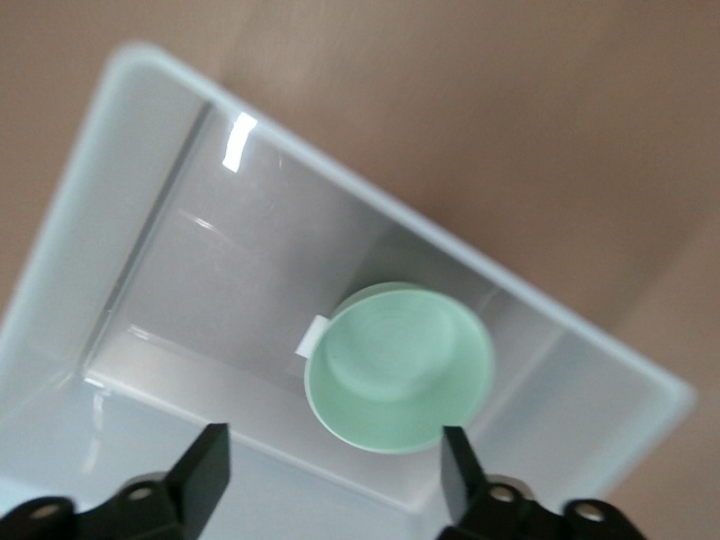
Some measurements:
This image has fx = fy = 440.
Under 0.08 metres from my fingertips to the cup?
no
